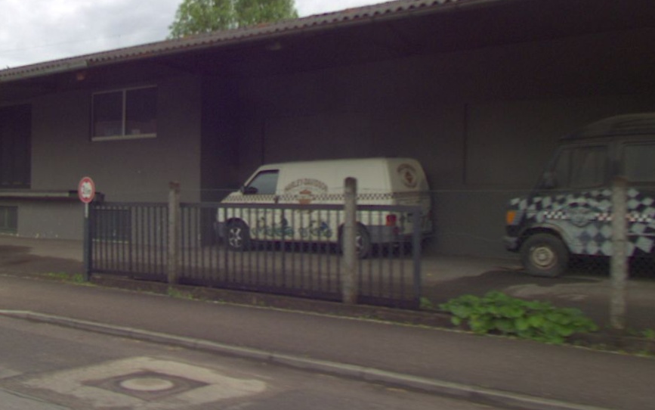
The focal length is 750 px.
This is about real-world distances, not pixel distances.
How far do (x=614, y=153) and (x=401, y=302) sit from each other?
4.42 m

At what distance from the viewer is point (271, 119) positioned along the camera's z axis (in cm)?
1817

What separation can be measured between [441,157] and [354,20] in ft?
18.1

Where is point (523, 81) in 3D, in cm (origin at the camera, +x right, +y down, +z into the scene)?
(361, -228, 1517)

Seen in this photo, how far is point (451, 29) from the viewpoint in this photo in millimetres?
15874

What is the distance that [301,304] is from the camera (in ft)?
32.7

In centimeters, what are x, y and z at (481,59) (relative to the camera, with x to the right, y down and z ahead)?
(294, -278, 1555)

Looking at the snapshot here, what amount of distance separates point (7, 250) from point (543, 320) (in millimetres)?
14299

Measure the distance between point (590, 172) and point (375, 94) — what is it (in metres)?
5.74

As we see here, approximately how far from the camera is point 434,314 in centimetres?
931

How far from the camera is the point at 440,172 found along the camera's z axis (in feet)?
52.5

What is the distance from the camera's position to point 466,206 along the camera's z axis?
619 inches

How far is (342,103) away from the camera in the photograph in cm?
1716

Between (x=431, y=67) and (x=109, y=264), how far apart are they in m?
7.65

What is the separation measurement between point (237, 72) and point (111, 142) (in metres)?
3.83

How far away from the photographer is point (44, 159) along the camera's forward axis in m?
20.7

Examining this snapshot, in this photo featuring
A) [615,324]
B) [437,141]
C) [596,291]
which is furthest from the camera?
[437,141]

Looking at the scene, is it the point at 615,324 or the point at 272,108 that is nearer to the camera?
the point at 615,324

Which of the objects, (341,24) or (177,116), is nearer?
(341,24)

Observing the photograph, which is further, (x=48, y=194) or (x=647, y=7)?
(x=48, y=194)

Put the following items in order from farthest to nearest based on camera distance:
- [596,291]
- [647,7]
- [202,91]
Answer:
[202,91] > [647,7] > [596,291]

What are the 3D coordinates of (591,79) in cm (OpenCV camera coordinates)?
(459, -219, 1452)

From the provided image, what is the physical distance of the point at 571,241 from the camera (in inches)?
480
